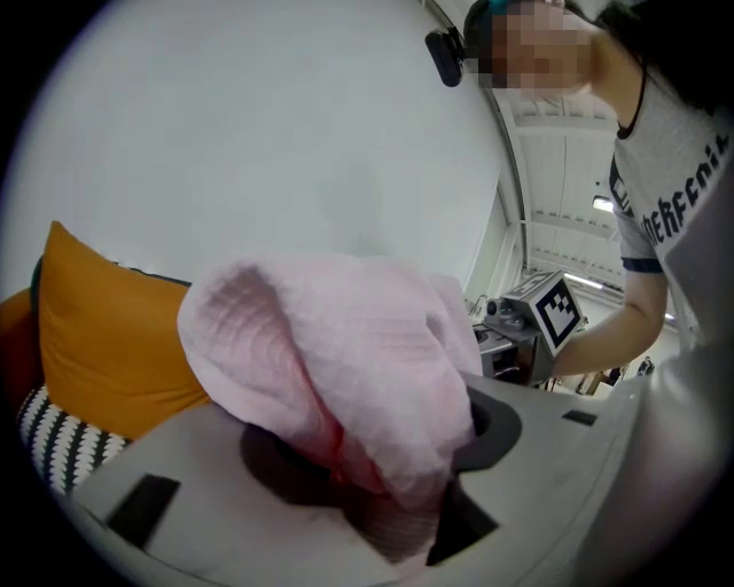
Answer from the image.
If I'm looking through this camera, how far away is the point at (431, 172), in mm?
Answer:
Approx. 752 millimetres
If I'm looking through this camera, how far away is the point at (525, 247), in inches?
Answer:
Approx. 109.5 inches
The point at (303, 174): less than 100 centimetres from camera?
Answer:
Yes
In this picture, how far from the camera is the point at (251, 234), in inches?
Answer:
Approx. 16.1 inches
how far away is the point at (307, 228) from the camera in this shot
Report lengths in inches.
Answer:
Approx. 19.8 inches
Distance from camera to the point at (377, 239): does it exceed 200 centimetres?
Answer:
No
